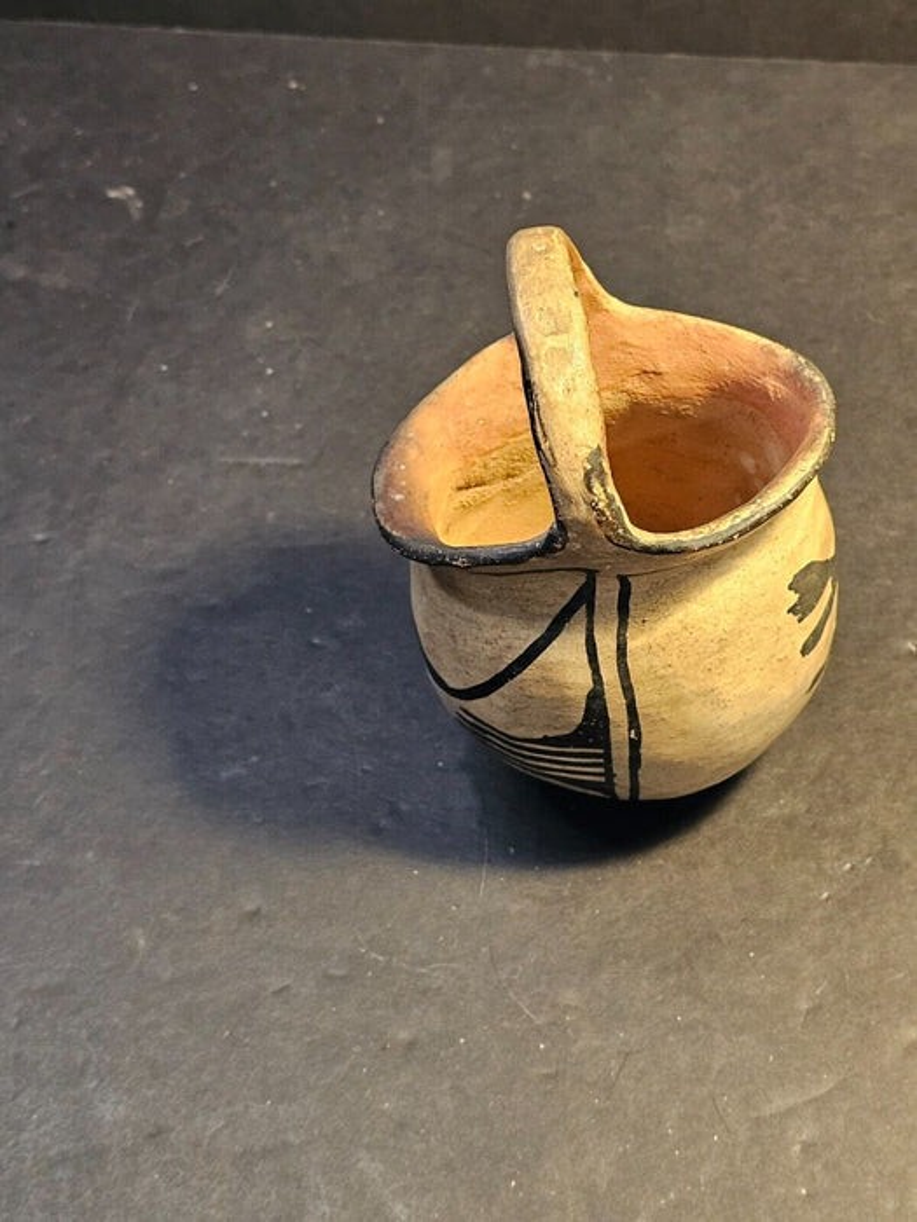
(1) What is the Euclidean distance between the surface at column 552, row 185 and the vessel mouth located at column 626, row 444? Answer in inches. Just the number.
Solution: 6
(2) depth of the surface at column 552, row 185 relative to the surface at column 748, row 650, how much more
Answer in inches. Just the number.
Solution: 7
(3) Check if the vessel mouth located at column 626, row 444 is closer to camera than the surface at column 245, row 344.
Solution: yes
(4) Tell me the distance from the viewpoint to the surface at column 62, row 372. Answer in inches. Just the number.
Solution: 22
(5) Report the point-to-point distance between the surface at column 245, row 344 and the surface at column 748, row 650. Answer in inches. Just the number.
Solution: 8
